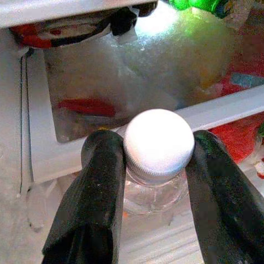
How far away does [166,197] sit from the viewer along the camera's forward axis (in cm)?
13.0

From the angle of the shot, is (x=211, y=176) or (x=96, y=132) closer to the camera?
(x=211, y=176)

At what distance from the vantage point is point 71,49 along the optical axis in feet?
1.316

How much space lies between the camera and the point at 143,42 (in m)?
0.431

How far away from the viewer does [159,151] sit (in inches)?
3.41

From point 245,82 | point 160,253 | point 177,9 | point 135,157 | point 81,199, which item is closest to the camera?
point 81,199

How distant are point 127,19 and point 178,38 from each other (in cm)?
11.9

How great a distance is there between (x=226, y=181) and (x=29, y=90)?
0.301 metres

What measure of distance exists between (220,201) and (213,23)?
0.455m

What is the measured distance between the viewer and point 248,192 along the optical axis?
61 millimetres

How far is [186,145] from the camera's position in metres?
0.087

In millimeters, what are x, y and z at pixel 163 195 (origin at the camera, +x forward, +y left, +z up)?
(128, -18, -36)

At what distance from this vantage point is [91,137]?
9.3cm

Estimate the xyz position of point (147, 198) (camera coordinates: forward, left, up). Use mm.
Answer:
(127, -9, -38)

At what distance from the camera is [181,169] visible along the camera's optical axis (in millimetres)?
86

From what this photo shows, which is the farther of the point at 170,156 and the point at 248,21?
the point at 248,21

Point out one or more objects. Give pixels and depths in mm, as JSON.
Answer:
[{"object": "white cap", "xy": [157, 137], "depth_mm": 88}]

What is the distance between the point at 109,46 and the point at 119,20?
0.181 feet
